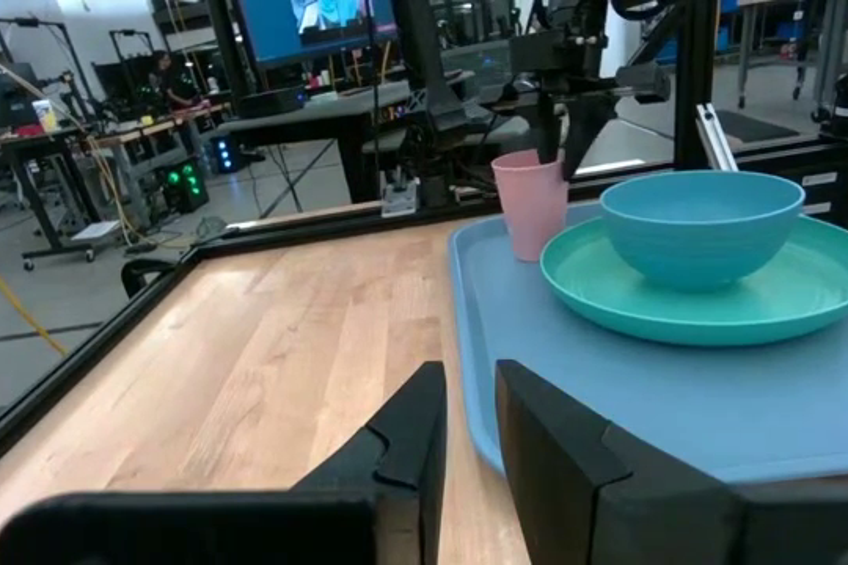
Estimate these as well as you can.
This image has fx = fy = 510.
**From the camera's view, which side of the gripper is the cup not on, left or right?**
left

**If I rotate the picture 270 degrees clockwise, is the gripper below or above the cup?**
below

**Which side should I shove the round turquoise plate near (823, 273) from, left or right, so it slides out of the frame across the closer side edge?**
left

